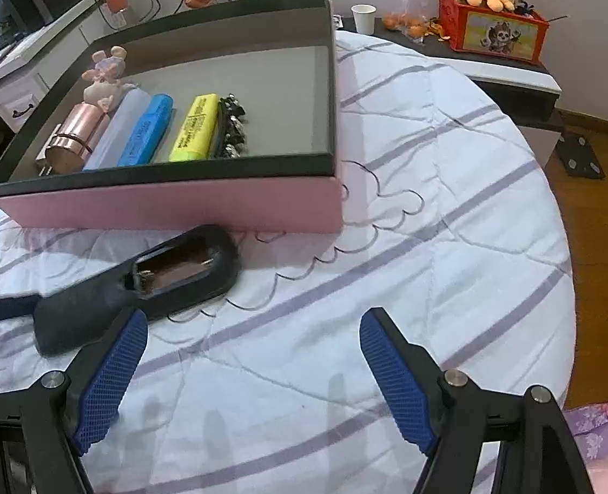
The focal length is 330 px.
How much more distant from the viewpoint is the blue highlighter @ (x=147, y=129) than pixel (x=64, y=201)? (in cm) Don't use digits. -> five centimetres
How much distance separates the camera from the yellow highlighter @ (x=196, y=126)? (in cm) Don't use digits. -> twenty-two centimetres
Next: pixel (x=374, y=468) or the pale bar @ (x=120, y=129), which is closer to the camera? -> pixel (x=374, y=468)
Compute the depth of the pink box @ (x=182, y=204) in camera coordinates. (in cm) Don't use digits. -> eighteen centimetres
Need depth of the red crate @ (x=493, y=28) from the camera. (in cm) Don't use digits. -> sixty-nine centimetres
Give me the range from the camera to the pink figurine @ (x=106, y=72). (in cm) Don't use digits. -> twenty-five centimetres
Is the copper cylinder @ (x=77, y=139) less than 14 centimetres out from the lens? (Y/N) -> N
